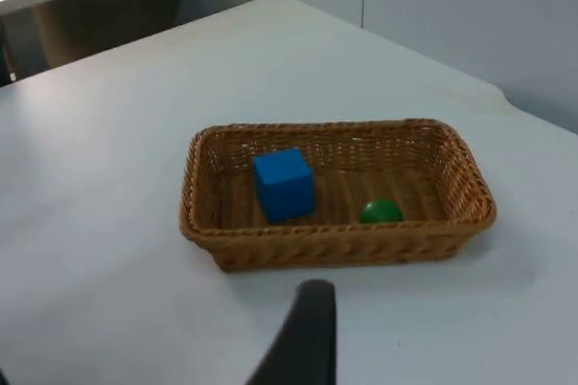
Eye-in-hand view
Starting your eye at the green ball in the image and moving it to the blue cube @ <285, 181>, does your gaze move right or left?
Answer:
Left
Of the two ends of the x-interval covering the blue cube @ <285, 181> and the green ball, which, right or left, is set by the green ball?
Answer:
Right
Would placing the blue cube @ <285, 181> require more free space than placing the basket @ <413, 162>?
Answer:
No
